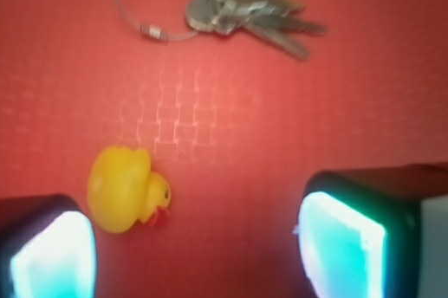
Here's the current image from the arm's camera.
Q: Can you estimate how wide the duck @ x=129, y=194 actually is?
A: about 0.029 m
